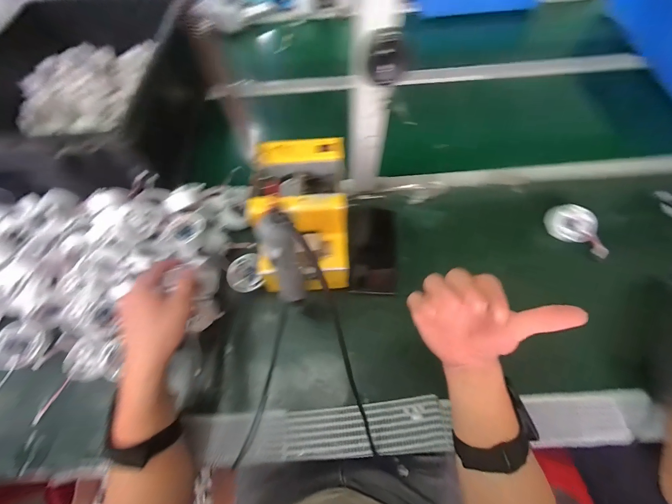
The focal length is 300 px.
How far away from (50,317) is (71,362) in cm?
8.6

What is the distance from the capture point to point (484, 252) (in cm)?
51.9

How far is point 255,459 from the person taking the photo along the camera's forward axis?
1.211 feet

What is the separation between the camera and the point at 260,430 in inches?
15.16

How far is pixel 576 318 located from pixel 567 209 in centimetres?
32.3

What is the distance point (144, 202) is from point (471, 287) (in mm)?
487

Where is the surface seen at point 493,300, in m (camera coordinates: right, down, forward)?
(0.130, 0.041, 0.245)

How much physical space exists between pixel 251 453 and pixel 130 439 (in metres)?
0.138

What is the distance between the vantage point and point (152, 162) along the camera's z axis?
54.2 cm

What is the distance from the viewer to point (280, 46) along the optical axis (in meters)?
0.923

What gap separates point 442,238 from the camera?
53.6cm

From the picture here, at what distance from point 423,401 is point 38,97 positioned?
896 mm

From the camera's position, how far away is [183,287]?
1.153 feet

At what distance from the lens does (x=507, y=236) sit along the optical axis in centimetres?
50.8

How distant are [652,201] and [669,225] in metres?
0.050

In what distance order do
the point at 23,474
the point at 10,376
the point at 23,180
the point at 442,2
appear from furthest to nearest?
the point at 442,2 > the point at 23,180 > the point at 10,376 > the point at 23,474

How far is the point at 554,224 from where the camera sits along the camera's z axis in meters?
0.494

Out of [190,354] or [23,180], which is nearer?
[190,354]

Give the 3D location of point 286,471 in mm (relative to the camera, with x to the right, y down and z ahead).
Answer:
(-86, 379, 512)

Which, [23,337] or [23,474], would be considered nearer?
[23,474]

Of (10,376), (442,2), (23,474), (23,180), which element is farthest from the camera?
(442,2)

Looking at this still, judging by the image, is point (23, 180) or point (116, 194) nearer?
point (116, 194)

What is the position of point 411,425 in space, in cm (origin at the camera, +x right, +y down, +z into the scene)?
(9.7, 22.3, 38.1)
